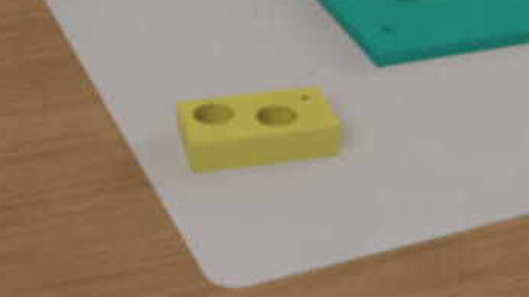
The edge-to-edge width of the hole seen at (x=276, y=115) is 2.2cm.
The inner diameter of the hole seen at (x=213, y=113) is 2.2cm.
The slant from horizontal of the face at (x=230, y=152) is 90°.
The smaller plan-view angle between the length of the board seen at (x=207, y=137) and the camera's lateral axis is 14°.
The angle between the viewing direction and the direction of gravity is 58°.
